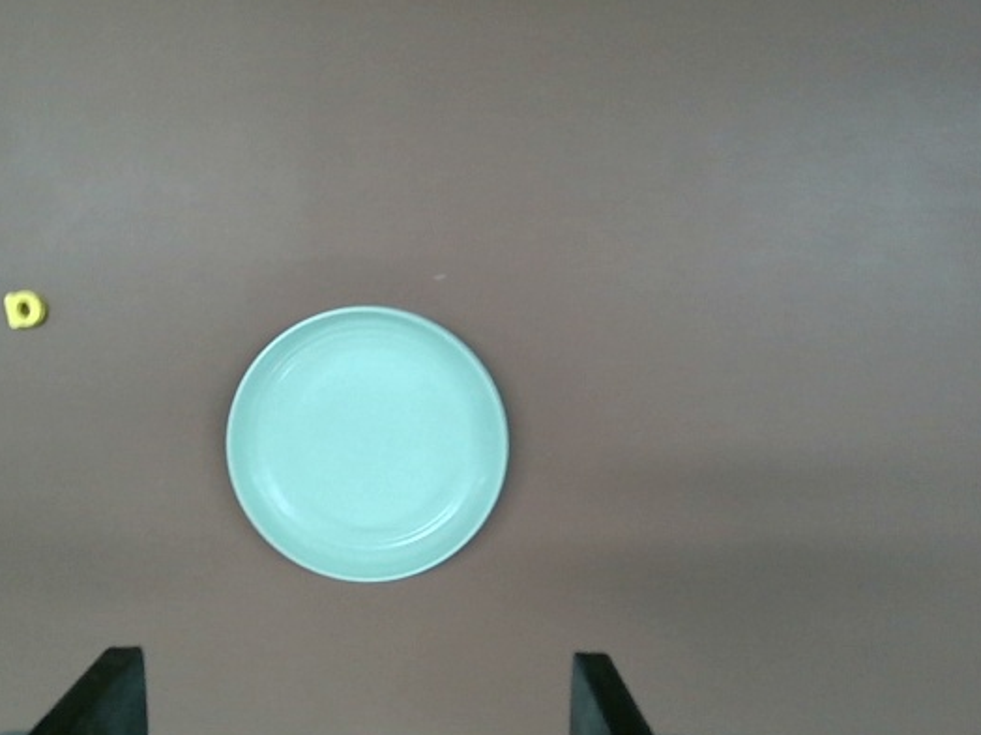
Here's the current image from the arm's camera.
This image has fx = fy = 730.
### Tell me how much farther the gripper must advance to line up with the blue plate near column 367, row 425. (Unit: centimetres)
36.9 centimeters

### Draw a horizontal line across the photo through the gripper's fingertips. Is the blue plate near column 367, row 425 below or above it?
above

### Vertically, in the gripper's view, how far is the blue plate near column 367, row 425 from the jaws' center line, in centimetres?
up: 0.2 centimeters

